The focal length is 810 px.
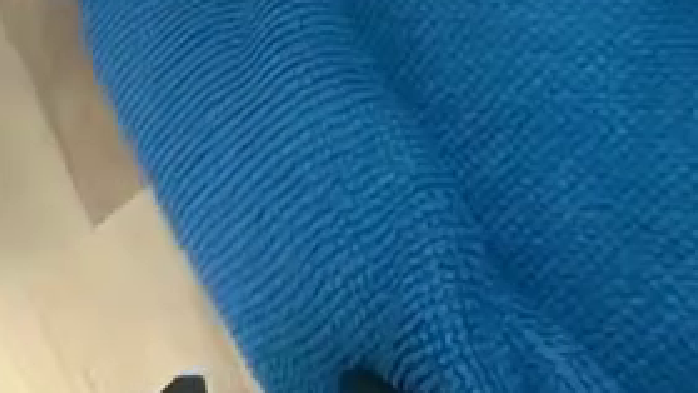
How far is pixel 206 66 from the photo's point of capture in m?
0.12

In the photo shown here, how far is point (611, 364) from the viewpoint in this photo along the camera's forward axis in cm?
10.0

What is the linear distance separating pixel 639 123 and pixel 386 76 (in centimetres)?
3.3

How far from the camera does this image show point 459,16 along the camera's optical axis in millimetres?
118

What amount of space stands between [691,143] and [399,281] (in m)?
0.04

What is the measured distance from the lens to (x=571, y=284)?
0.342 ft

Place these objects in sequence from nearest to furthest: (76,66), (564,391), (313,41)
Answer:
(564,391)
(313,41)
(76,66)

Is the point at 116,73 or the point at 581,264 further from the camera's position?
the point at 116,73

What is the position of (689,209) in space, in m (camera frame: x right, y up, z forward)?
(0.038, -0.002, 0.102)

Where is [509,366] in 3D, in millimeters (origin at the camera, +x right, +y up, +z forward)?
(18, -20, 100)

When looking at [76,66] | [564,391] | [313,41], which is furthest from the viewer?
[76,66]

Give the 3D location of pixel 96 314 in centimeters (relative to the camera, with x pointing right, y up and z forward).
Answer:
(-4.4, -2.0, 13.4)

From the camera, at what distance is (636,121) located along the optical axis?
4.20 inches

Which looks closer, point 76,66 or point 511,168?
point 511,168

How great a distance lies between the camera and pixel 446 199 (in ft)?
0.36

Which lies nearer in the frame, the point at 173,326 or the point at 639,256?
the point at 639,256

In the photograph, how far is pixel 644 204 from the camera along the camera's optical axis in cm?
10.4

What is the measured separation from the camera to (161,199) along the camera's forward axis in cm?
12.0

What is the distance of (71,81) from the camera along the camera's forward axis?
14.8cm

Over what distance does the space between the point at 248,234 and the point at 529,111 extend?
1.57 inches

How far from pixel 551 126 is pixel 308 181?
3.1cm

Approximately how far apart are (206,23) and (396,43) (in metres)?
0.03

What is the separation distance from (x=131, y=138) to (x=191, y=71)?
0.047 ft
